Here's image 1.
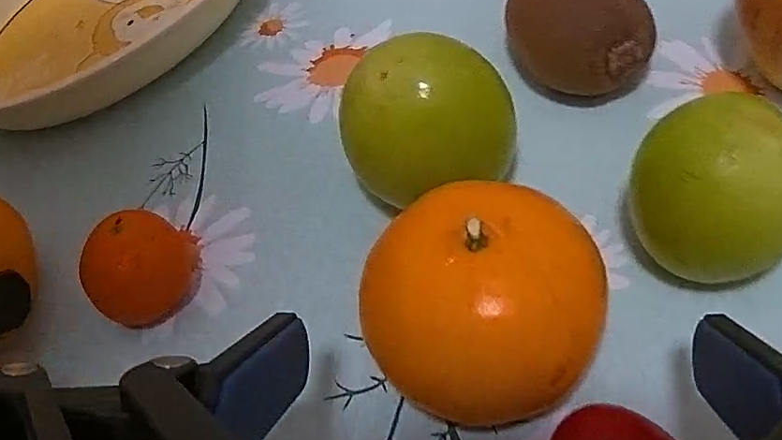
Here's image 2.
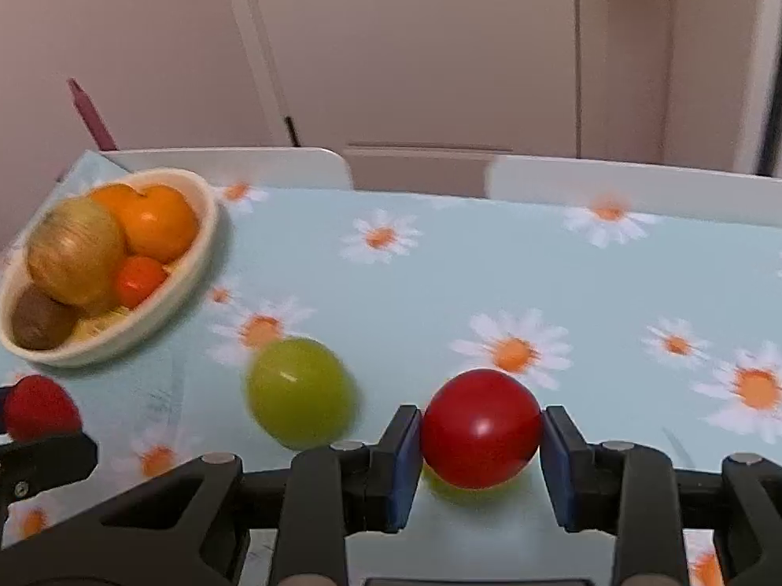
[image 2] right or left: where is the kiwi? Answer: left
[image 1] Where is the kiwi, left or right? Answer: right
